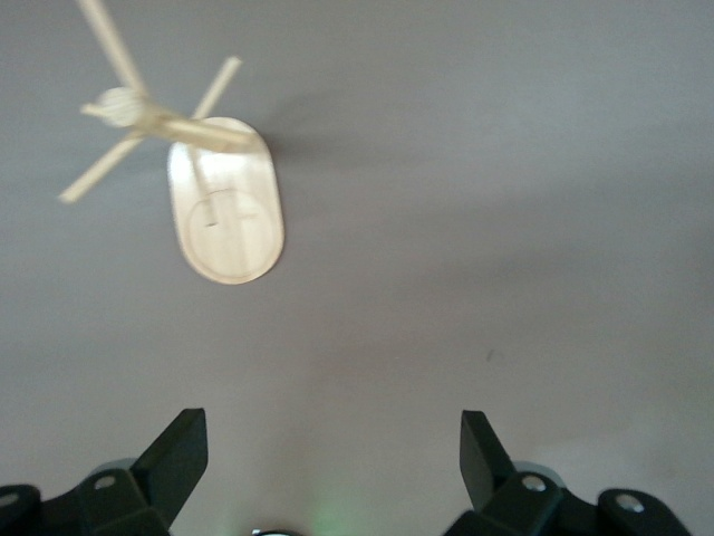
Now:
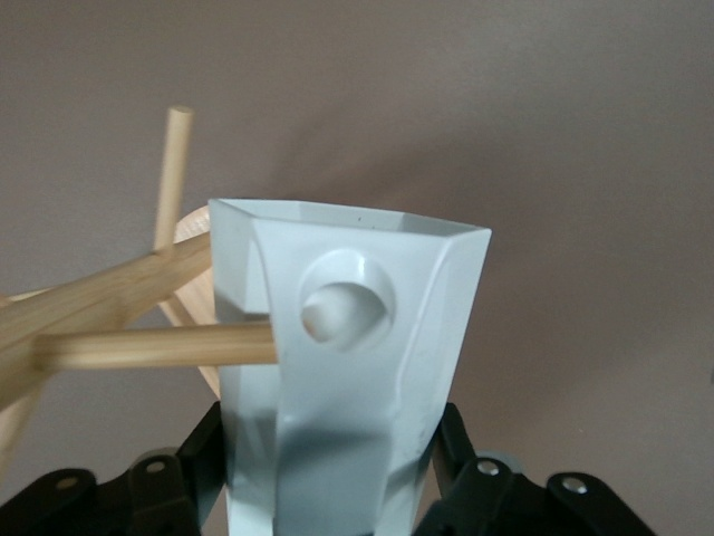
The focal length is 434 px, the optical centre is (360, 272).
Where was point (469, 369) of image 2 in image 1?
[342, 286]
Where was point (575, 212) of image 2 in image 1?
[440, 217]
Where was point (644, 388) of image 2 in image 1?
[445, 345]
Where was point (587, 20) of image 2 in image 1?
[484, 109]
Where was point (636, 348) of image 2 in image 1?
[448, 317]
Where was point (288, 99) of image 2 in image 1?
[297, 78]
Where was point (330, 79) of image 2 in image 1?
[326, 78]
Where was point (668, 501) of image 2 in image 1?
[435, 427]
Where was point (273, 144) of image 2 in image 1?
[278, 100]
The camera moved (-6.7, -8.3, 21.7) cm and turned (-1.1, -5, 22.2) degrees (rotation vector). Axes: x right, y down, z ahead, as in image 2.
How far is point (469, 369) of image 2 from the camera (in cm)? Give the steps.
In image 1: (342, 286)
Lens distortion: small
Corrected for the turn = (342, 286) rotated by (1.1, 5, -22.2) degrees = (384, 276)
Parallax in y = 276 - 369 = -93 px
Pixels from centre = 276 - 272 = 4 px
Depth = (focal length × move down - pixels from centre × move ahead) / parallax = (434 × (-8.3) - 4 × 21.7) / (-93) = (-3602.2 - 86.8) / (-93) = -3689 / (-93) = 39.7 cm
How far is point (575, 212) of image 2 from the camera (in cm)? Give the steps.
In image 1: (440, 217)
Lens distortion: small
Corrected for the turn = (440, 217) rotated by (1.1, 5, -22.2) degrees = (450, 174)
Parallax in x = 450 - 575 = -125 px
Pixels from centre = 450 - 360 = 90 px
Depth = (focal length × move right - pixels from centre × move ahead) / parallax = (434 × (-6.7) - 90 × 21.7) / (-125) = (-2907.8 - 1953) / (-125) = -4860.8 / (-125) = 38.9 cm
